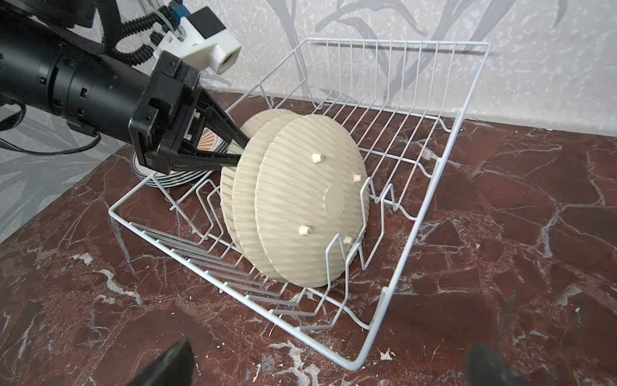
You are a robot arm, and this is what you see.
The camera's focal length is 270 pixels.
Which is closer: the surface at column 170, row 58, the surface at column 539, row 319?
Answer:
the surface at column 170, row 58
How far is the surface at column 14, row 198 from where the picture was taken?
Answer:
0.607 m
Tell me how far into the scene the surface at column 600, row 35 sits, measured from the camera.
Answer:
0.349 m
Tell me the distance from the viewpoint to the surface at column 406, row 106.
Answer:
0.552 m
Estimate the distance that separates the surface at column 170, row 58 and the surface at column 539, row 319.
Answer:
0.404 m
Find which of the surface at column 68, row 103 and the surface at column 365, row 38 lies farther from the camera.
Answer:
the surface at column 365, row 38
